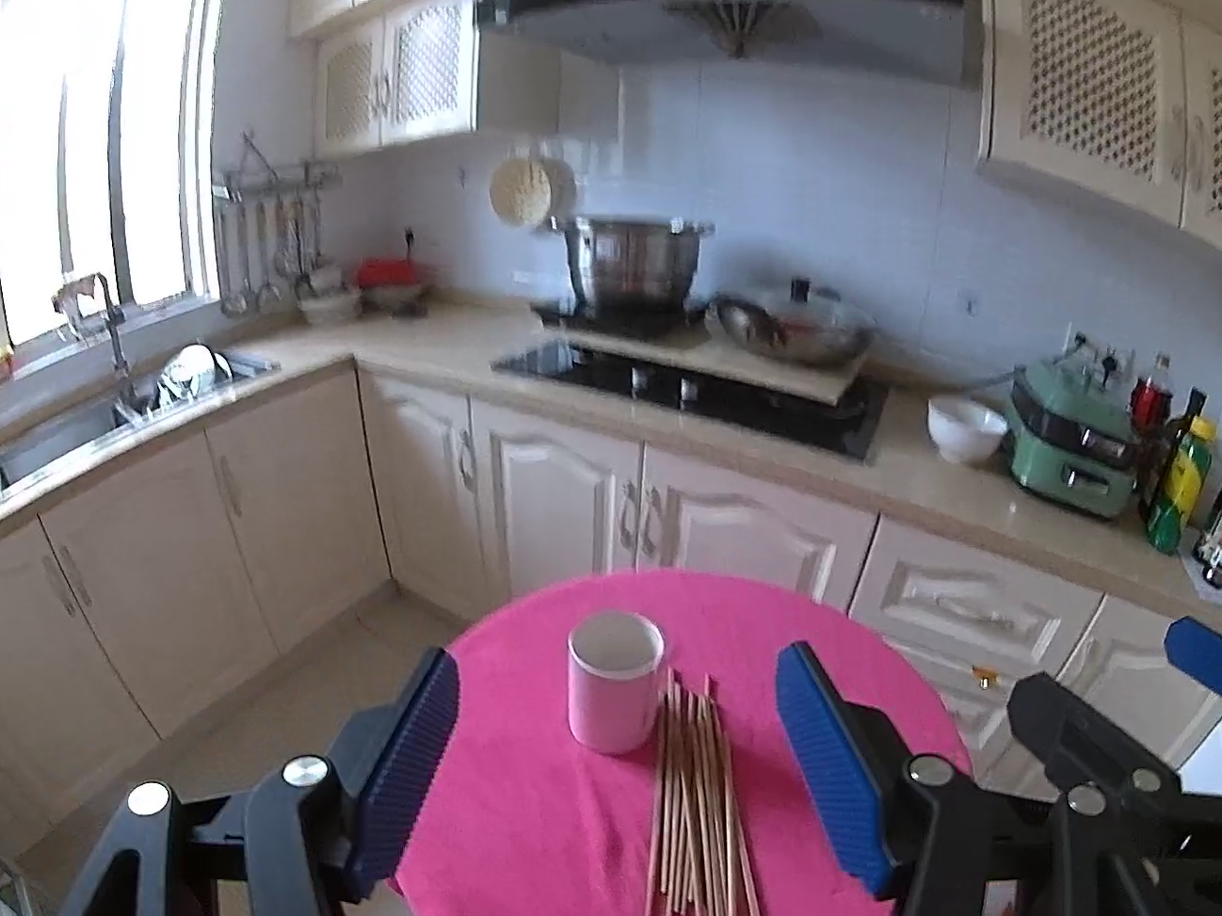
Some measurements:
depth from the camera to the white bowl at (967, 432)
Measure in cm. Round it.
81
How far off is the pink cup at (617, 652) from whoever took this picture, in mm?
499
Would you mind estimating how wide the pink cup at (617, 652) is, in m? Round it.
0.07
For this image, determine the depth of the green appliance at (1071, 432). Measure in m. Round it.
0.68
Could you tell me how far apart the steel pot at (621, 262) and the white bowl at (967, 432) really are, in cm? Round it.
69
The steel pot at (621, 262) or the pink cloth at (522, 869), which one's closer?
pink cloth
